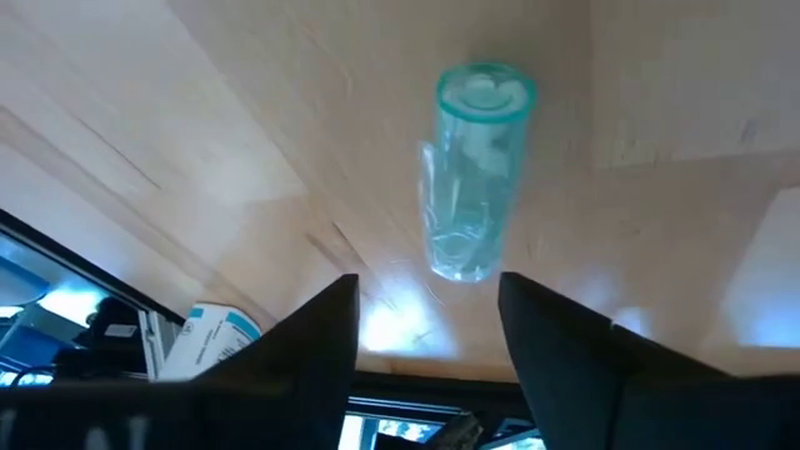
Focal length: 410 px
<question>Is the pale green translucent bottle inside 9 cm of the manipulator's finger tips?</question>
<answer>yes</answer>
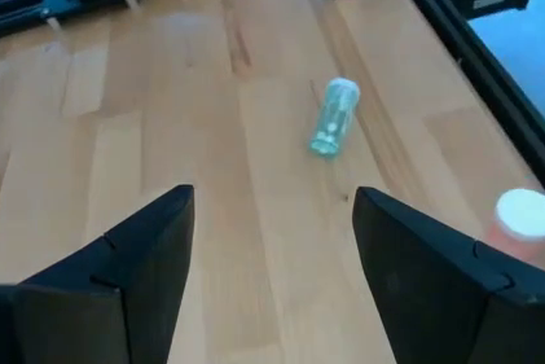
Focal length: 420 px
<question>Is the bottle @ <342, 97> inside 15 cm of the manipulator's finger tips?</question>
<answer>no</answer>
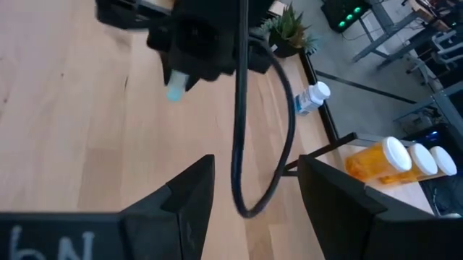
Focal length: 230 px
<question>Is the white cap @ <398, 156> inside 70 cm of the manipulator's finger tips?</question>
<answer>yes</answer>
